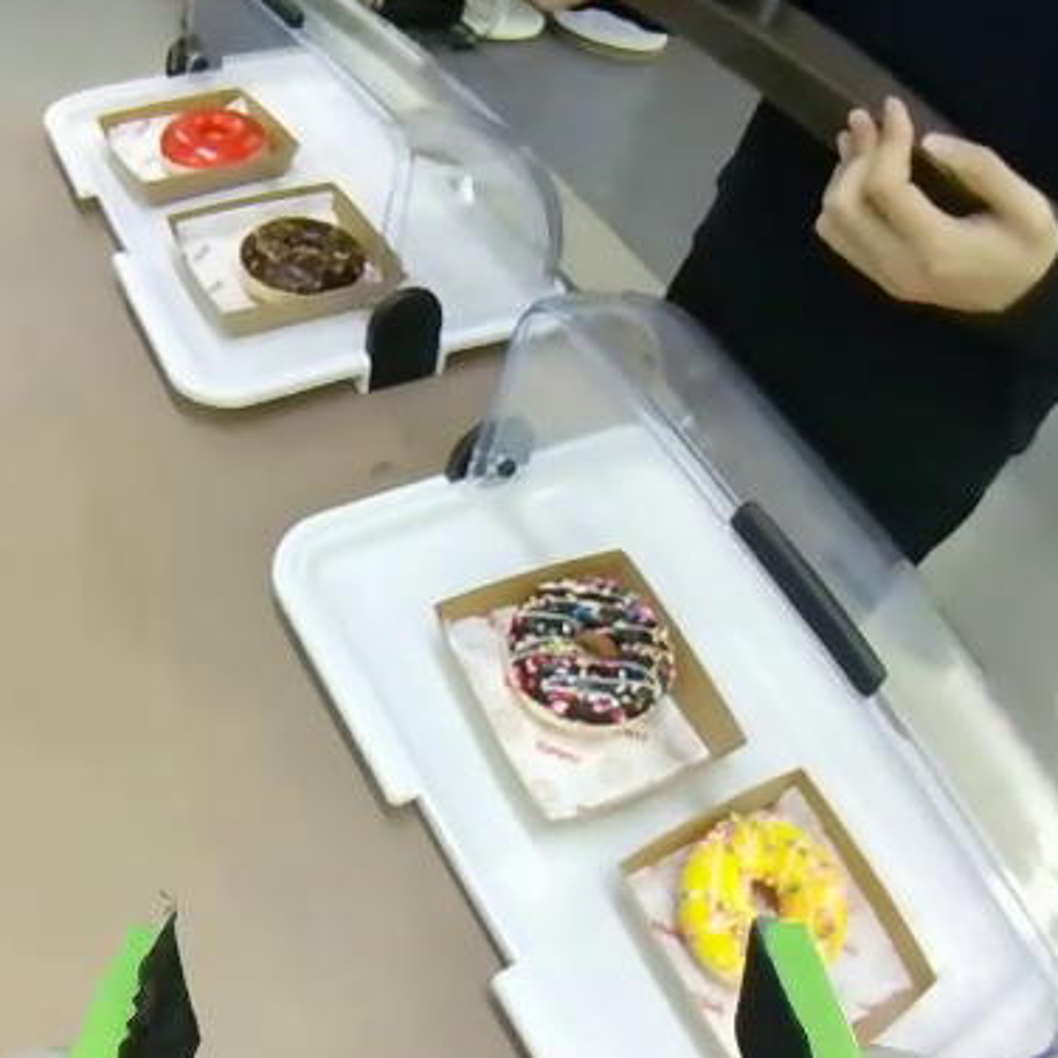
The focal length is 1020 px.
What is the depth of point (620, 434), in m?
0.66
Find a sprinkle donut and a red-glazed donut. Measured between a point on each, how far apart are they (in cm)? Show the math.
Sprinkle donut: pixel (589, 648), depth: about 55.0 cm
Red-glazed donut: pixel (212, 136), depth: about 77.6 cm
Offset in the image plane: about 52.2 cm
Depth offset = 77.6 - 55.0 = 22.6 cm
Total distance = sqrt(offset in the image plane^2 + depth offset^2) = sqrt(52.2^2 + 22.6^2) = 56.9 cm
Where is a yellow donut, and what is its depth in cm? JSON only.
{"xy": [758, 865], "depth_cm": 49.8}
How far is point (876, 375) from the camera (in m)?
0.73
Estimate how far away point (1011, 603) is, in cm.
198.3
